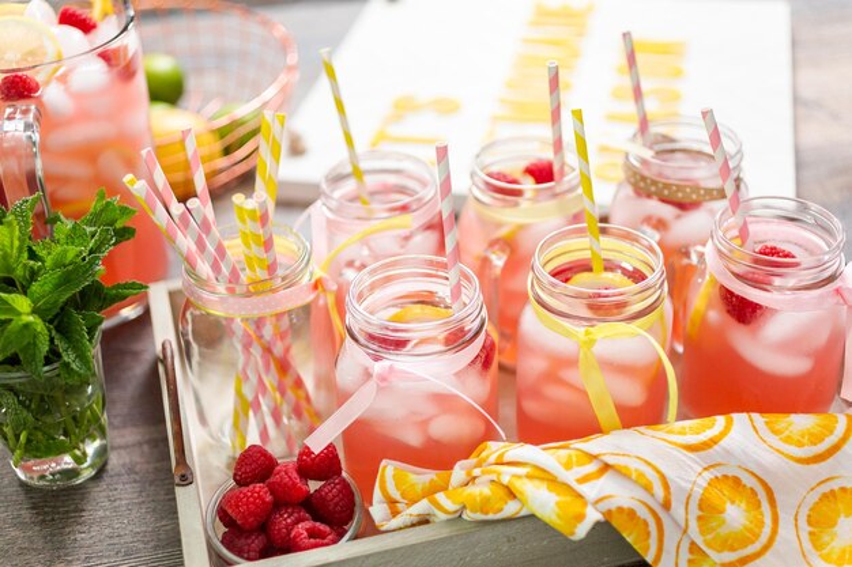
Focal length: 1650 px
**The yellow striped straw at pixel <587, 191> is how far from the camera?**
Its depth is about 90.5 centimeters.

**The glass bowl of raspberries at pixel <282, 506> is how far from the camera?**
Its depth is about 86.6 centimeters.

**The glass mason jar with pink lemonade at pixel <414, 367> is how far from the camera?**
Its depth is about 87.0 centimeters.

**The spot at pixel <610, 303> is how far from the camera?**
Its depth is about 87.5 centimeters.

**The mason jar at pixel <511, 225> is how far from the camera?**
Its depth is about 98.7 centimeters.

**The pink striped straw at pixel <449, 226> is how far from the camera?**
Its depth is about 87.0 centimeters.

